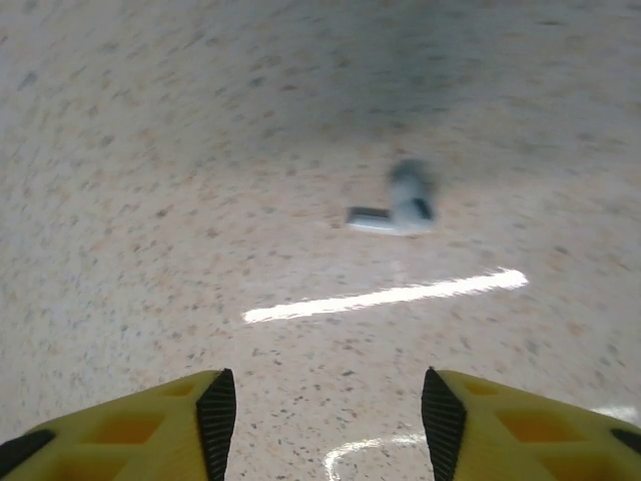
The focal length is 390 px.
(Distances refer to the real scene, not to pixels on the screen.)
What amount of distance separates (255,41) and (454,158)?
0.08 meters

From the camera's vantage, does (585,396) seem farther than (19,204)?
No

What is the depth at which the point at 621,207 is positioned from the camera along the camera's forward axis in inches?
5.26

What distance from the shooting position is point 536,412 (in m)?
0.07

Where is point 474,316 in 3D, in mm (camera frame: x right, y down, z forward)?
(62, 29, 159)

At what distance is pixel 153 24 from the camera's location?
0.464 ft

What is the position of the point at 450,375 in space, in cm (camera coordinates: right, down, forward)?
(2.7, 2.8, 8.3)

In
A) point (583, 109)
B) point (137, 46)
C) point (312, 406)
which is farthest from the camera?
point (312, 406)

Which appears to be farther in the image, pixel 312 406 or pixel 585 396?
pixel 312 406

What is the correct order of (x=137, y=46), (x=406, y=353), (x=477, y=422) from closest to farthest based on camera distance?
(x=477, y=422), (x=137, y=46), (x=406, y=353)

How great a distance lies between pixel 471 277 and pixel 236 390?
0.13 meters

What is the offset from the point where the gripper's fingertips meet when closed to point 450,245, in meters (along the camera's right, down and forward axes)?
(0.048, -0.034, 0.057)

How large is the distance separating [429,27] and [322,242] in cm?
8.4

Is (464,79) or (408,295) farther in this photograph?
(408,295)

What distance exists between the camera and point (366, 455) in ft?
0.65

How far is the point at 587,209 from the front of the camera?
13.6cm

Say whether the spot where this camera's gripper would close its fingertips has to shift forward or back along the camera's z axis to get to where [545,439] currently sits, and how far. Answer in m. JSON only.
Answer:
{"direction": "back", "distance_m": 0.025}

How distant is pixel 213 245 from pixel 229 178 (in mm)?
31

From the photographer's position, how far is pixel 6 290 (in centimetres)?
20.5

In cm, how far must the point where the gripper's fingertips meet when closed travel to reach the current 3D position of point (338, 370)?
9.2

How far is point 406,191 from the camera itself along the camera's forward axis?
0.14 m

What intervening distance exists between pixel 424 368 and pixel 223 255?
0.10 m

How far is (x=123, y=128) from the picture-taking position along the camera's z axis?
159 millimetres

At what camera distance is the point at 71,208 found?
178 mm

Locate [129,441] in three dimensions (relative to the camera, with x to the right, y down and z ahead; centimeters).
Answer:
(-3.4, 3.5, 7.0)

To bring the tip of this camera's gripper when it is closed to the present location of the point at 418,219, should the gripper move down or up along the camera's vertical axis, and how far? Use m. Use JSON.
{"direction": "up", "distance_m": 0.043}

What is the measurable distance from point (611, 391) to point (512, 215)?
0.09 m
